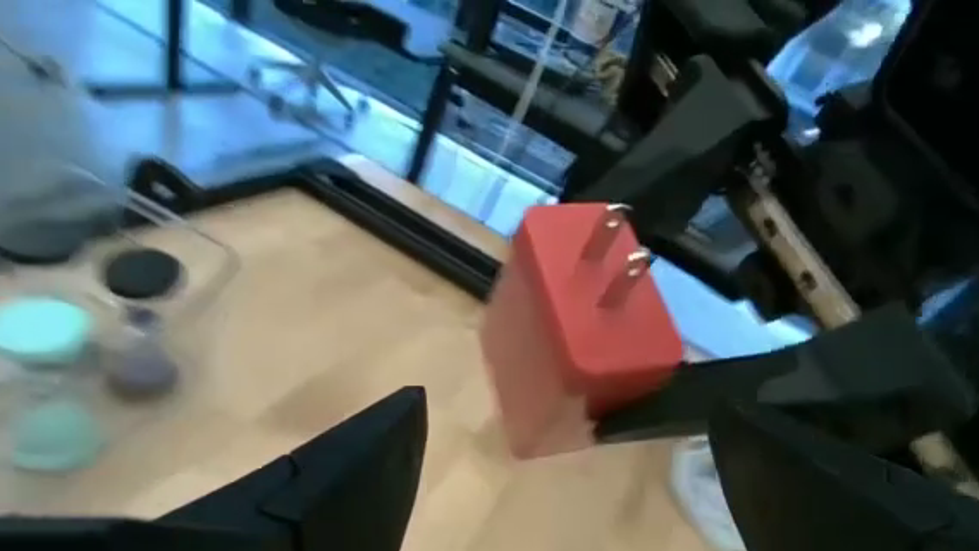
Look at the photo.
The depth at the red block at <578, 328> is 11.9cm.
Compared with the fingertips, the red block at <578, 328> sits off to the side by 0.4cm right.
The gripper, to aim squarely at the red block at <578, 328>, must move in the image up.
